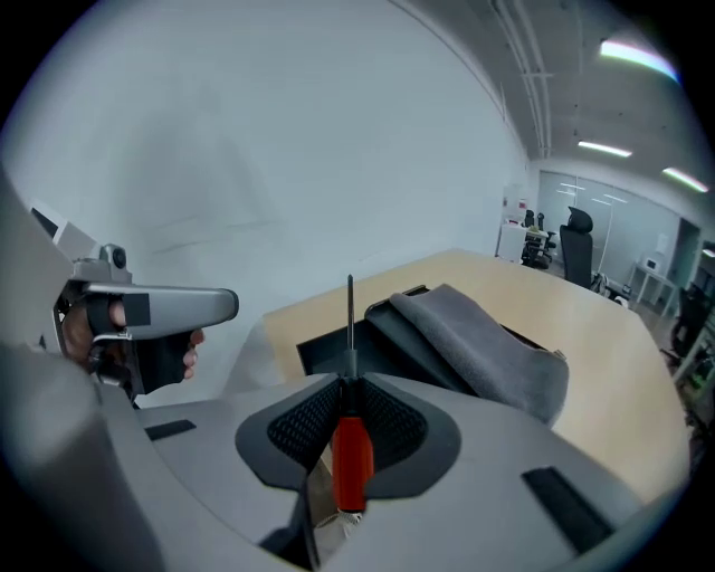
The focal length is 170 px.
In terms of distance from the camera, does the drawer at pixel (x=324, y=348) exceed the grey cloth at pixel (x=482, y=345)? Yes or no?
Yes
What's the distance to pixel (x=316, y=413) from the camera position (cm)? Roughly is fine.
7cm
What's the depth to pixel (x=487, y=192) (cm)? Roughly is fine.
102cm
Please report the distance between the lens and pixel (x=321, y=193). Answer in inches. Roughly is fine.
16in
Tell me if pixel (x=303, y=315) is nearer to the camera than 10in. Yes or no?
No
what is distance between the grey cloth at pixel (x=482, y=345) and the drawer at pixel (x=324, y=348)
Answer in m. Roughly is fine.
0.21m
